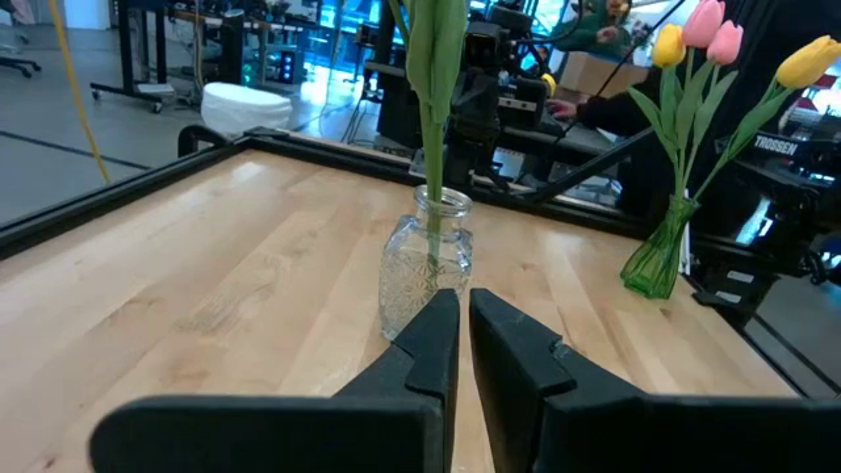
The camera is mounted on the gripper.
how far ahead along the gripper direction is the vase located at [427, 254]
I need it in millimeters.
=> 199 mm ahead.
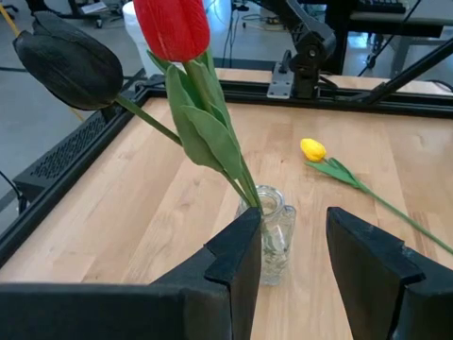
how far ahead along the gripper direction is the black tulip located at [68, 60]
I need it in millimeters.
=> 54 mm ahead.
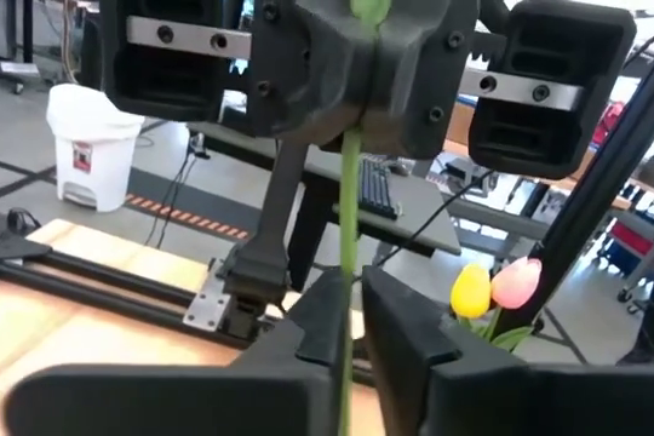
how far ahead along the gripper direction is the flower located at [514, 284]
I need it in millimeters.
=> 193 mm ahead.
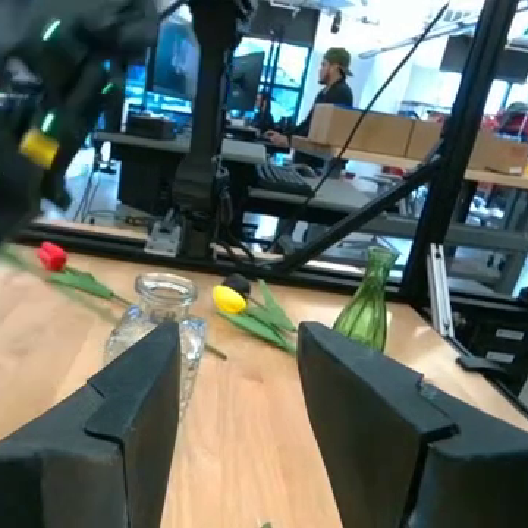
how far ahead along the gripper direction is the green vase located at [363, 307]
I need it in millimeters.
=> 362 mm ahead.
